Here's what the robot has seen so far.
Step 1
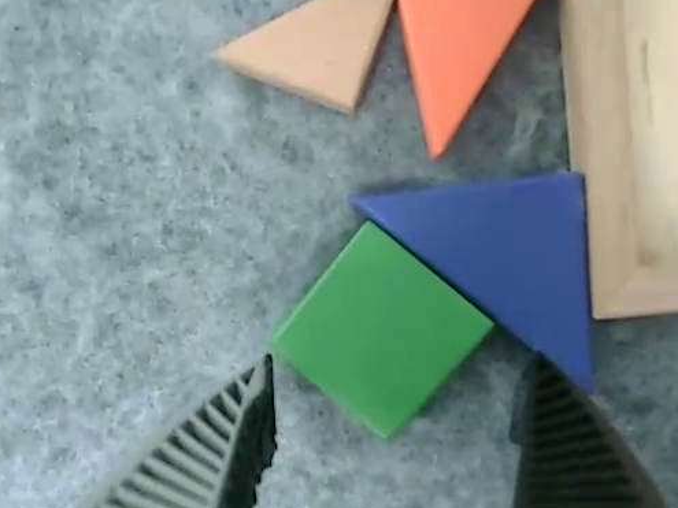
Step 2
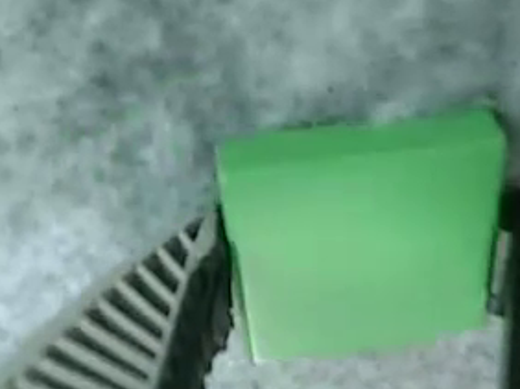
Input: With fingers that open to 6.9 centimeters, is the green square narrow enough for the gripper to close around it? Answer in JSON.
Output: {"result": true}
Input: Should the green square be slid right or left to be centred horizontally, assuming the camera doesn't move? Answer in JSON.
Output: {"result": "left"}
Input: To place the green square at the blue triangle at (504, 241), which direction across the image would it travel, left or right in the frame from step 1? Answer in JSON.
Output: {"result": "right"}
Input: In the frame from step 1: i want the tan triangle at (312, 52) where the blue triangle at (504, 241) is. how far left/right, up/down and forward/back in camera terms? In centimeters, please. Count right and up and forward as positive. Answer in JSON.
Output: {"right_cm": 4.1, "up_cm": -4.1, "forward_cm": -0.2}
